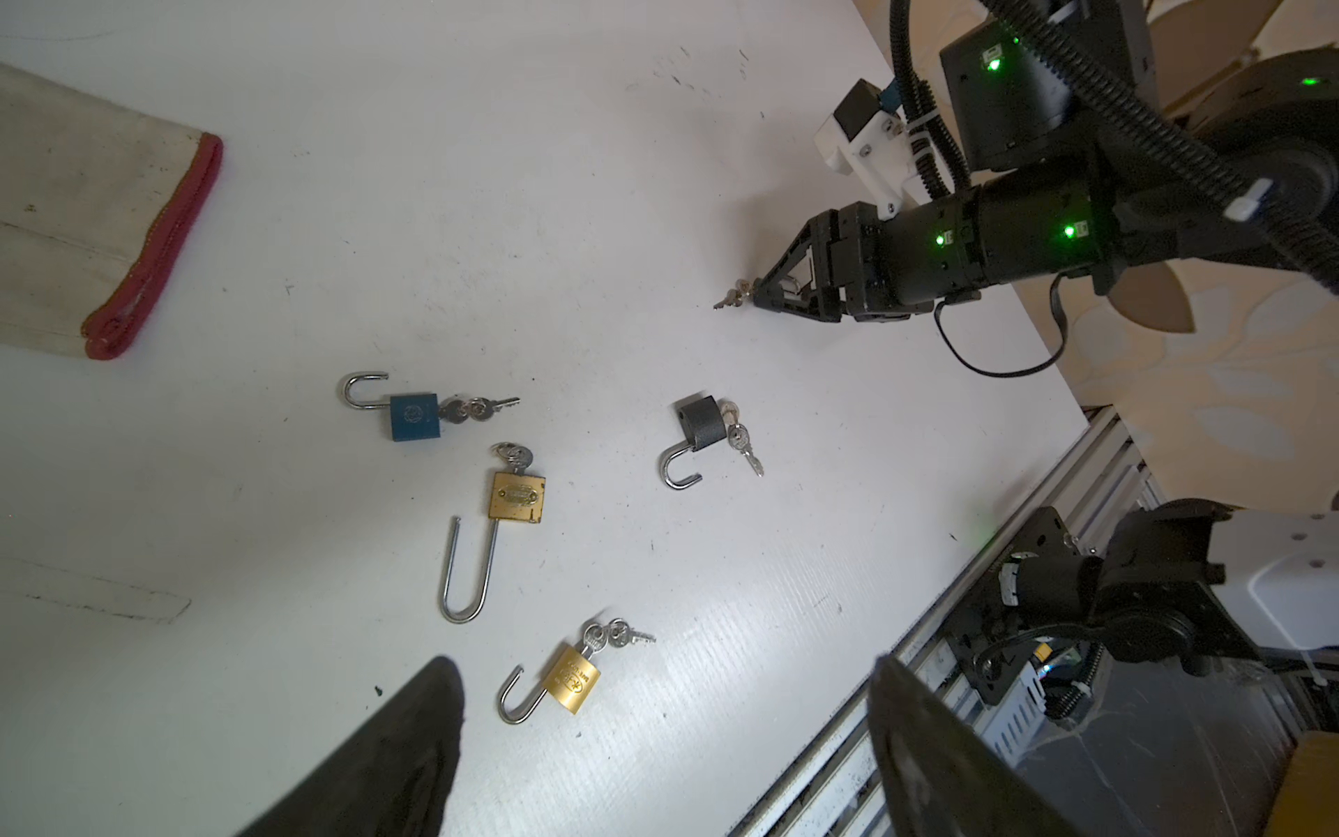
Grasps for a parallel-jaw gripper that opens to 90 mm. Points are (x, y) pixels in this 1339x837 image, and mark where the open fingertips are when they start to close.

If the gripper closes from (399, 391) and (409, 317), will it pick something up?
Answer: No

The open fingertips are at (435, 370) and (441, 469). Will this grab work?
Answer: Yes

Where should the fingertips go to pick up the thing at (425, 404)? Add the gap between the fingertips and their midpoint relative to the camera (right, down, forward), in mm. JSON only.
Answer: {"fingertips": [[423, 475], [427, 368]], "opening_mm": 61, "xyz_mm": [-144, 1, 275]}

